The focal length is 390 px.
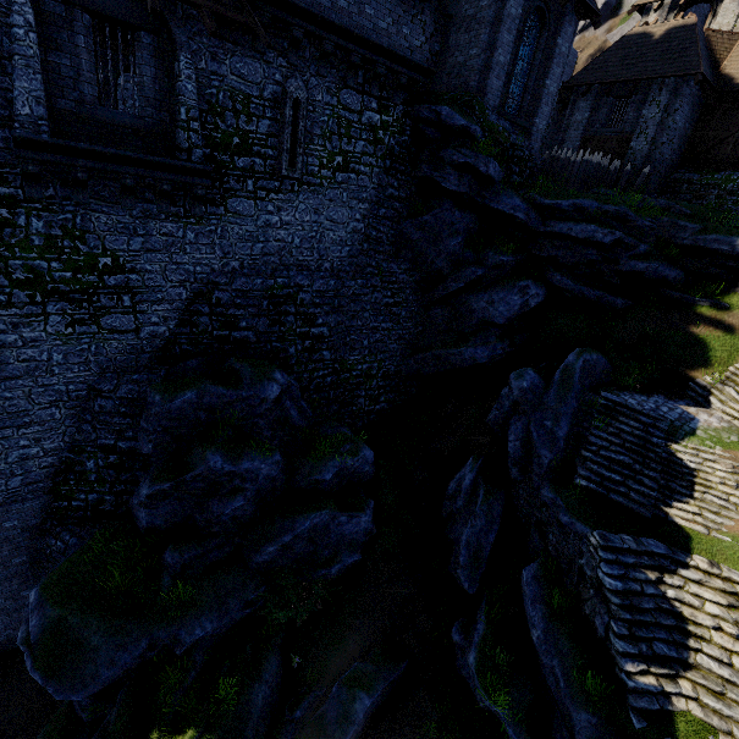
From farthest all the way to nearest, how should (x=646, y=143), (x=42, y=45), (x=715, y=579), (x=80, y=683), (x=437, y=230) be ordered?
(x=646, y=143)
(x=437, y=230)
(x=715, y=579)
(x=80, y=683)
(x=42, y=45)

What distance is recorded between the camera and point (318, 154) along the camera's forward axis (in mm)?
12779

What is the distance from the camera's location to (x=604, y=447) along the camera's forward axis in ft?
43.8

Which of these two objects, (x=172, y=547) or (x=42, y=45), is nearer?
(x=42, y=45)

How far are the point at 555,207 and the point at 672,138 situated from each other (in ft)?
34.0

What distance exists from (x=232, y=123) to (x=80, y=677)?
14845 mm

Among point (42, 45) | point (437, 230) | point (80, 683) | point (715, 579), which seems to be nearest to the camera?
point (42, 45)

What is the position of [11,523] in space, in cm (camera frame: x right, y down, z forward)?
(-1076, 461, 1173)

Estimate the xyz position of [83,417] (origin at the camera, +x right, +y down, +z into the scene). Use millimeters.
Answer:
(-8601, 1421, 11711)

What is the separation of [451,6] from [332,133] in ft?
18.7

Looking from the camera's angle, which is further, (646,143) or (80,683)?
(646,143)

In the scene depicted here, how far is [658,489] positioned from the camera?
1248 cm

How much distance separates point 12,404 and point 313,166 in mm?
11233

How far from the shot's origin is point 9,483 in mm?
11349

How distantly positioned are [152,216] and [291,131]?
16.1 feet

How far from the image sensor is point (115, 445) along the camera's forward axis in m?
12.1

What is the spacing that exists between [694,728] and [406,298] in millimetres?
14906

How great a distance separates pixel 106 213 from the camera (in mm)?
10087

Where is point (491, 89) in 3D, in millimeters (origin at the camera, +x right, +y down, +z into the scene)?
(4901, -11248, 15567)

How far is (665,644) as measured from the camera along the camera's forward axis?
9.70m

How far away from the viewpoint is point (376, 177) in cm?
1446

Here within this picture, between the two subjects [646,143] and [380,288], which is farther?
[646,143]

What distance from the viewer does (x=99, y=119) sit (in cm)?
946
